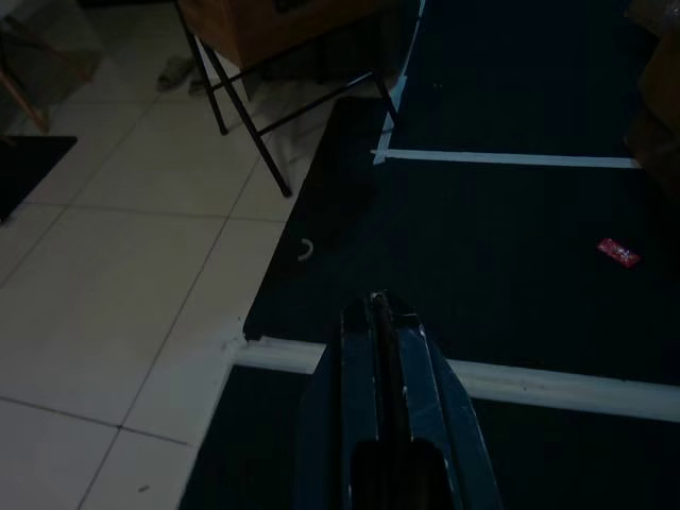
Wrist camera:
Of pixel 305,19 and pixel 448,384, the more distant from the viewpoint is pixel 305,19.
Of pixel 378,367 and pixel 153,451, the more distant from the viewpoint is pixel 153,451.
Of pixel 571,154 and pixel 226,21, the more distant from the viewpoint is pixel 571,154.
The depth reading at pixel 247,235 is 1091 mm.
